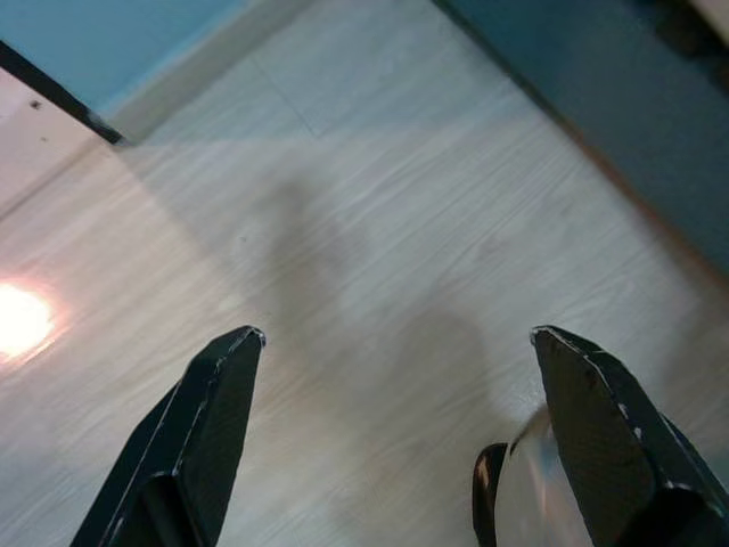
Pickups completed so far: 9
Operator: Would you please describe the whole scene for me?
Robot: The camera looks down at a pale, wood-grain surface between two dark gripper fingers. A shiny, rounded object with a dark part at its side is partly hidden behind the right finger. There is a bright glare on the left, with blue areas in the upper corners.
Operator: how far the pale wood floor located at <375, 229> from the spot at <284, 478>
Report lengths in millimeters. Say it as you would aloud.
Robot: three hundred nineteen millimetres
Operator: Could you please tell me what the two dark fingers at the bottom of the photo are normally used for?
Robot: They are normally used for grasping and holding objects.
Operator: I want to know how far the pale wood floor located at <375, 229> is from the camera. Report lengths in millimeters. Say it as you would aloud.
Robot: five hundred ninety-five millimetres
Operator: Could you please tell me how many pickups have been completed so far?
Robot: So far, 9 pickups have been completed.
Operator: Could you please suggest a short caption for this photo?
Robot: Gripper above a pale floor
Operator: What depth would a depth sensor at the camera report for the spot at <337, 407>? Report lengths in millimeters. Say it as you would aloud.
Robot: five hundred fifty-six millimetres
